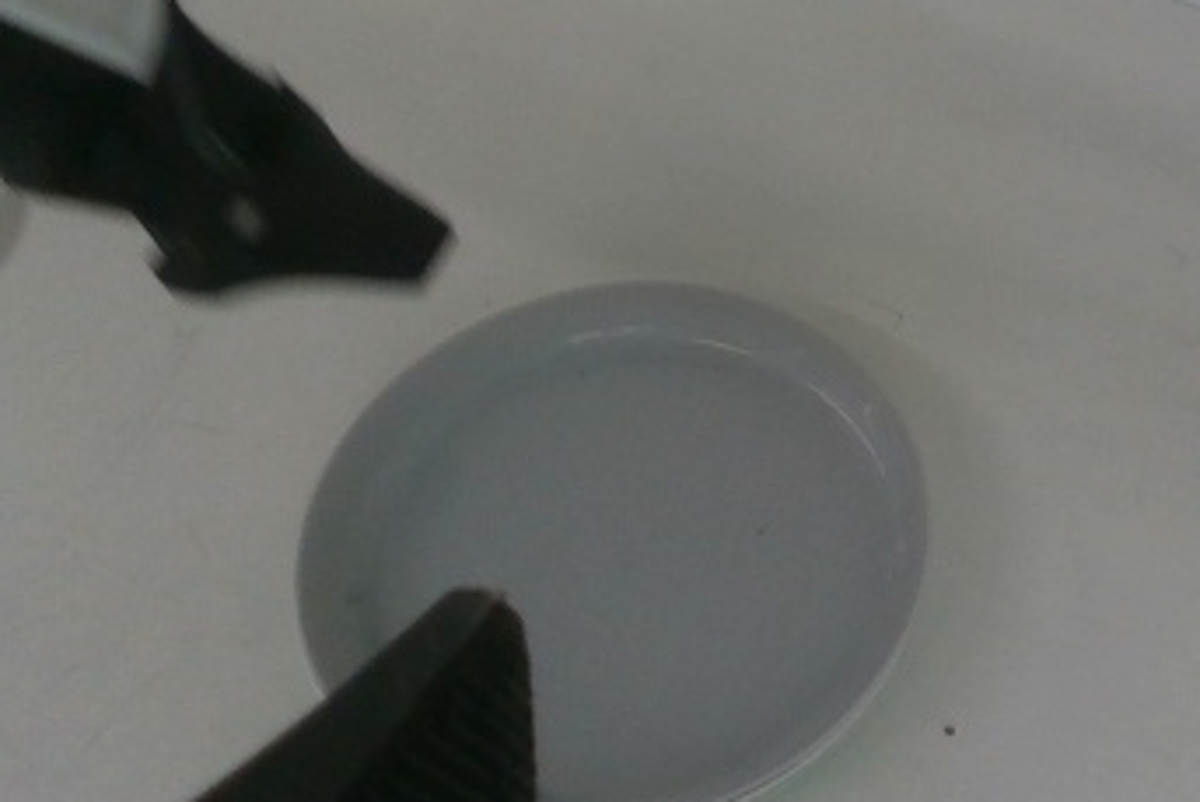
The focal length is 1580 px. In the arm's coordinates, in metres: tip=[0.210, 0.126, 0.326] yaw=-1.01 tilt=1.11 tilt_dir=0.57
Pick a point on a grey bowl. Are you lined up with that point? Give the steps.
Grey bowl: pixel (638, 464)
Spot straight below the gripper: below the picture
Gap right in the picture ≈ -0.080 m
Gap up in the picture ≈ 0.254 m
Picture right, in the arm's axes = (cos(yaw), sin(yaw)) = (cos(-1.01), sin(-1.01)) = (0.532, -0.847)
Picture up, in the arm's axes = (-sin(yaw), cos(yaw)) = (0.847, 0.532)
Move = gap right · picture right + gap up · picture up = -0.080 · (0.532, -0.847) + 0.254 · (0.847, 0.532) = (0.173, 0.203) m
Goal = tip + move = (0.210, 0.126) + (0.173, 0.203) = (0.383, 0.329) m
Length of the move = √(0.173² + 0.203²) = 0.267 m
Lined up (within 0.02 m)? 0.267 ≥ 0.02, so no
